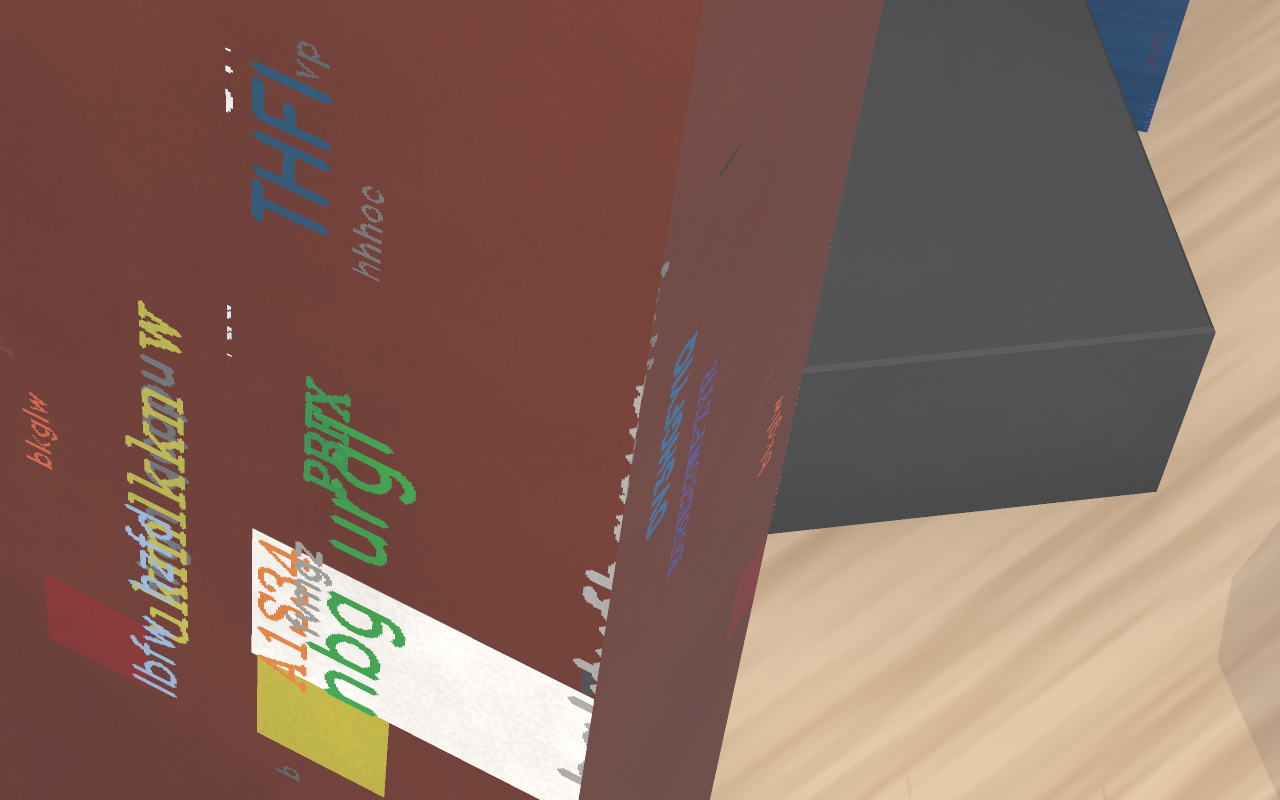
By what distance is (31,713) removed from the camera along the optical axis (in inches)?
18.89

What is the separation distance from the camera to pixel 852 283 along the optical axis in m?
0.566

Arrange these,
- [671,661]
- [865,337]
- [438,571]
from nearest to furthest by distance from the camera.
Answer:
[438,571], [671,661], [865,337]

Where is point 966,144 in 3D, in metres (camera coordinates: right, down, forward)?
(0.059, -0.046, 0.589)

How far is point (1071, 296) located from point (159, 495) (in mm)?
205

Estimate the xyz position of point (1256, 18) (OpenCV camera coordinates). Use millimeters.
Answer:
(129, -80, 686)

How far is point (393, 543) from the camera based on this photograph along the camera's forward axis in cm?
40.0

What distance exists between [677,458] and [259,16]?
3.08 inches

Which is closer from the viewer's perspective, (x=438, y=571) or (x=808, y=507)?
(x=438, y=571)

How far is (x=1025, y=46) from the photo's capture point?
1.988 feet

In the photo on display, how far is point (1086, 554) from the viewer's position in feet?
1.955

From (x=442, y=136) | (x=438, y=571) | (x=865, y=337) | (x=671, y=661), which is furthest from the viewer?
(x=865, y=337)

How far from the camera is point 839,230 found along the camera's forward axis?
574mm

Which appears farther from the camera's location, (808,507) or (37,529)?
(808,507)

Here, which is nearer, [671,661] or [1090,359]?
[671,661]

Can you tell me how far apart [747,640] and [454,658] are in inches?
6.73

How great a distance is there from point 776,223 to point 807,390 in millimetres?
180

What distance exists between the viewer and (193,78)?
354mm

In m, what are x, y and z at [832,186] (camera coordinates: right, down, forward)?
(0.023, -0.026, 0.399)

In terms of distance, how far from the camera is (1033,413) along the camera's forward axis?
577 millimetres

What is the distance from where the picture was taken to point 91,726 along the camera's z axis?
473 millimetres

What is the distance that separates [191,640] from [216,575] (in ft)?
0.062

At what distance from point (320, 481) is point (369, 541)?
0.034 feet
